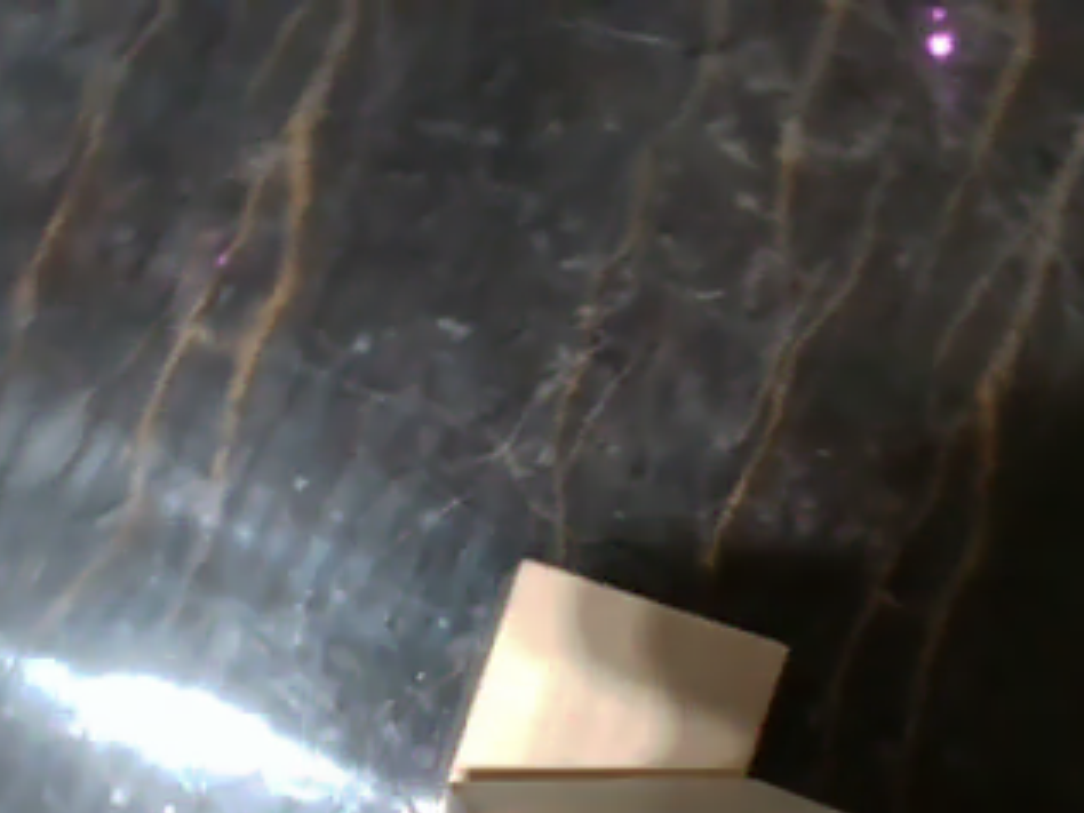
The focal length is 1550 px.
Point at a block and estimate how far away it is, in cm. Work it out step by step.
Pixel: (626, 684)
Endpoints: (483, 665), (750, 755)
Apparent size = √((750 − 483)² + (755 − 665)²) = 282 px
Actual size ≈ 4.7 cm
Depth = focal length × actual size / apparent size = 1550 × 4.7 / 282 = 25.8 cm
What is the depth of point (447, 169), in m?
0.31
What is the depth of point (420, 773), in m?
0.31
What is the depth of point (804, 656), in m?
0.31
